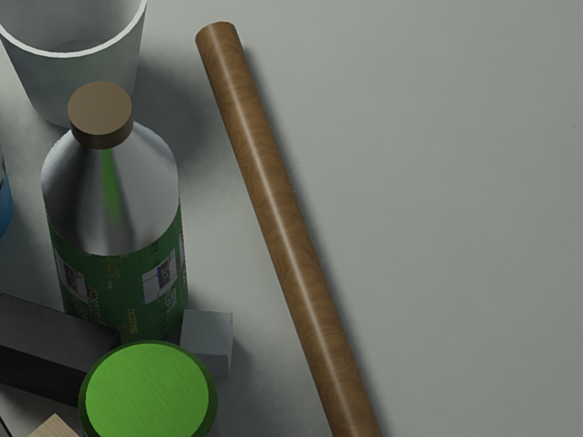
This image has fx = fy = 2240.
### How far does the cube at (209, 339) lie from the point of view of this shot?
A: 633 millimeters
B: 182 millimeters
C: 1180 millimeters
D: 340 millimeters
C

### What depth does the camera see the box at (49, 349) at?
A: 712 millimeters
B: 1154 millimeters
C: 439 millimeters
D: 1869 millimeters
B

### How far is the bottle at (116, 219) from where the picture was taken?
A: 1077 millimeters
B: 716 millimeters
A

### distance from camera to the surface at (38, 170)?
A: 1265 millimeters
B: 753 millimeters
A

